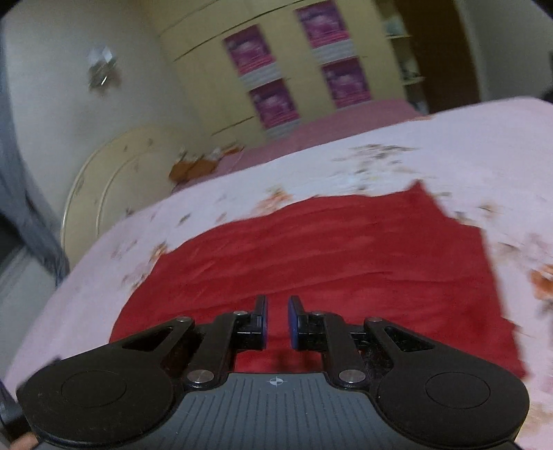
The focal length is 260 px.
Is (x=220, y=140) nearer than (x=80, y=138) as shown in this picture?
No

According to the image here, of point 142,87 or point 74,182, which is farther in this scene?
point 142,87

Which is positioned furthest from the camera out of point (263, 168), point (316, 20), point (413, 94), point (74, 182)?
point (413, 94)

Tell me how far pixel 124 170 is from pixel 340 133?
1443mm

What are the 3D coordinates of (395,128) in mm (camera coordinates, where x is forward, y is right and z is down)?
(598, 312, -307)

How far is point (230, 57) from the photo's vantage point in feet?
6.552

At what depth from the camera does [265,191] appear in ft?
1.900

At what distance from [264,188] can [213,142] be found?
2329 millimetres

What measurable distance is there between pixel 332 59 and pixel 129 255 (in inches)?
90.09

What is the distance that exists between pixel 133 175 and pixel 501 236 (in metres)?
1.890

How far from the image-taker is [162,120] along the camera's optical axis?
1911 mm

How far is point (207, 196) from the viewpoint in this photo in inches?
28.36

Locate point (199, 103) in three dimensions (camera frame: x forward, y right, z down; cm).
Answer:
(233.3, -84.1, -145.4)

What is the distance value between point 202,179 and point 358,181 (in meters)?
1.668

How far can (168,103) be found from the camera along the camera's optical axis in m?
1.990

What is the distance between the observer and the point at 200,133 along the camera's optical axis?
94.41 inches

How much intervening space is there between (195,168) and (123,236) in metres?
1.301

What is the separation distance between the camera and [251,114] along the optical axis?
7.791 feet

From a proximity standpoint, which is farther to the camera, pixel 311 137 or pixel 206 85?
pixel 206 85

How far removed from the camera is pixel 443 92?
6.539 ft

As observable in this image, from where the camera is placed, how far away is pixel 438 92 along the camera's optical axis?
6.582 feet

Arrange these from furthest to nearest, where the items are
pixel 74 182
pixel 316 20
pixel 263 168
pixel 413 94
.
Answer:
pixel 413 94 → pixel 316 20 → pixel 74 182 → pixel 263 168

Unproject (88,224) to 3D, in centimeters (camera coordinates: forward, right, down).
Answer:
(117.0, -108.4, -10.5)
